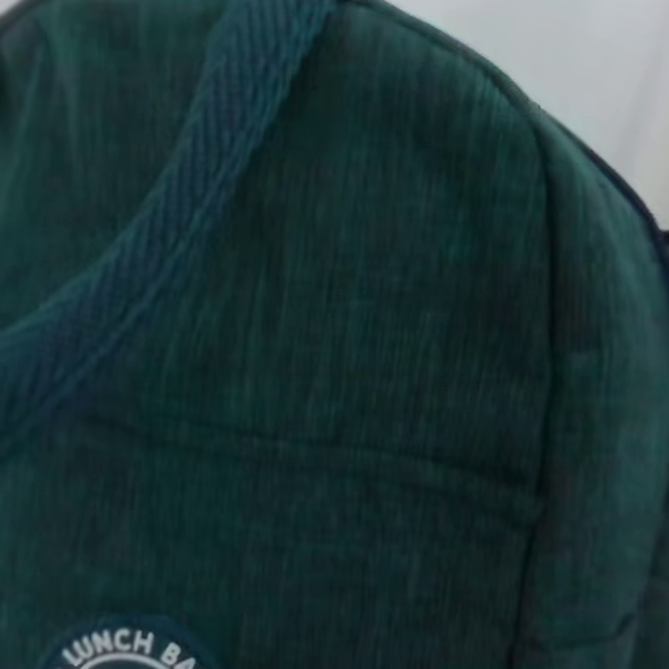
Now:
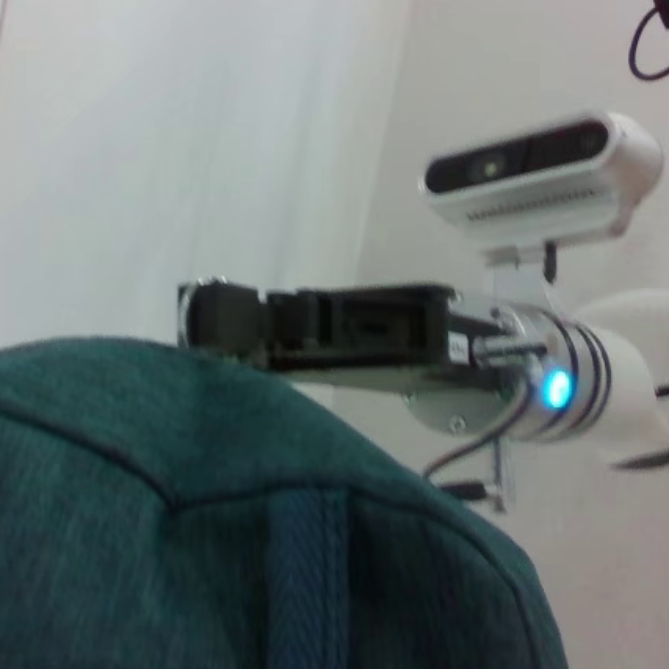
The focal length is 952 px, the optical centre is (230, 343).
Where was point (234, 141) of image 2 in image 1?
[591, 44]
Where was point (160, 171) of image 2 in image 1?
[512, 65]
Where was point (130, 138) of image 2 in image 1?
[491, 24]
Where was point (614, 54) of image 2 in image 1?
out of view
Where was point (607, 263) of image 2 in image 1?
out of view
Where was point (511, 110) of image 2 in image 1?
out of view
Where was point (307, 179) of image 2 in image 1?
[657, 100]
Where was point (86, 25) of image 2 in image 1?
out of view
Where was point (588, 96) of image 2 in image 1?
out of view
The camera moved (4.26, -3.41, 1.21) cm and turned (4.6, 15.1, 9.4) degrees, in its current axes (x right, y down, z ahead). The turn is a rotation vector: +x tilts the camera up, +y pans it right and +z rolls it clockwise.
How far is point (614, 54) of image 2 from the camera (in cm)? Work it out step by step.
Same point in image 1: out of view, so can't triangulate
Estimated depth ~ 154.0 cm
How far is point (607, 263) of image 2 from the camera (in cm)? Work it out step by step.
Same point in image 1: out of view, so can't triangulate
Estimated depth ~ 155.0 cm
